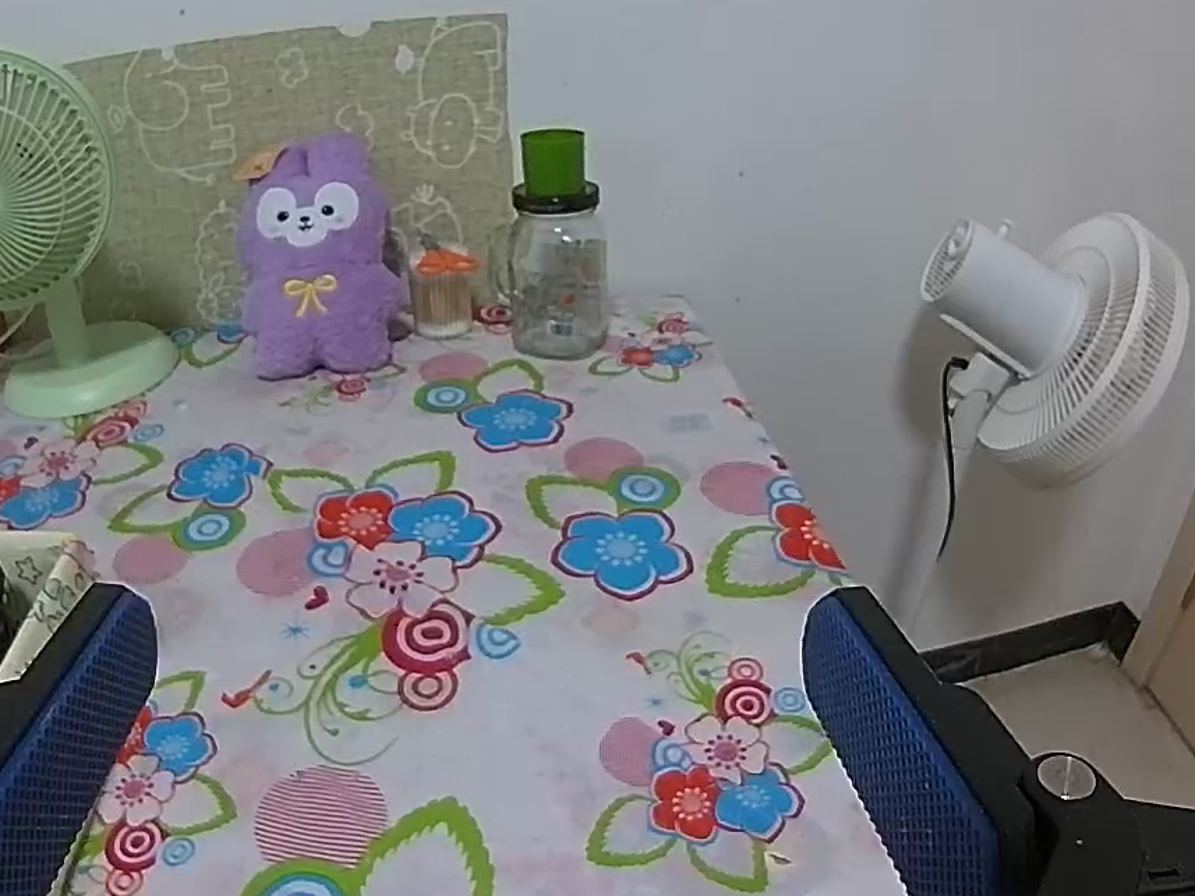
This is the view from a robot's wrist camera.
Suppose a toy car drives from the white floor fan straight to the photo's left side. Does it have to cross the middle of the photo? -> Yes.
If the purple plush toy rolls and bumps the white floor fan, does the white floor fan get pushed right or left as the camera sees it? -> Right.
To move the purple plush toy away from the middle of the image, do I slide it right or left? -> Left.
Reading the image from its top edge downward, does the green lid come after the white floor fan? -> No.
